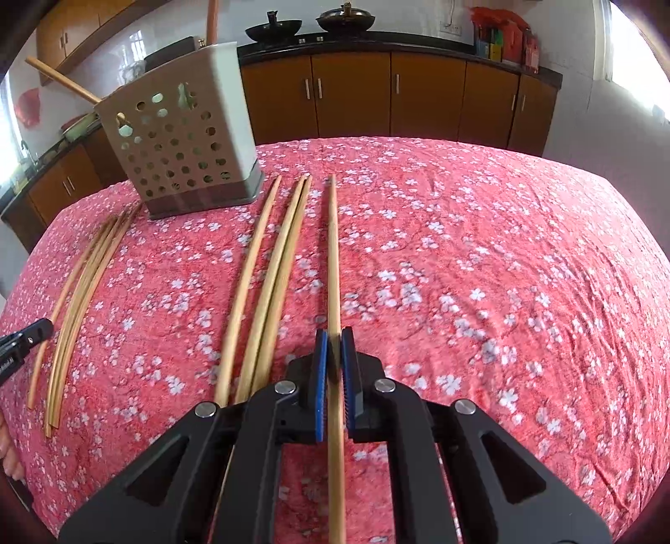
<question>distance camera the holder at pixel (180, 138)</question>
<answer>About 16.3cm</answer>
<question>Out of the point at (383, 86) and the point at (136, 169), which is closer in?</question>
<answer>The point at (136, 169)</answer>
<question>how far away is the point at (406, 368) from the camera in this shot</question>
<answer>About 12.0cm</answer>
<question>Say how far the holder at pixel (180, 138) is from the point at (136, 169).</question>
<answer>About 6.5cm</answer>
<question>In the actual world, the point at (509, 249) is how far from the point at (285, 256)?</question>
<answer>About 17.0cm</answer>
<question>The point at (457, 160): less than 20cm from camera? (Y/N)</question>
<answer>N</answer>
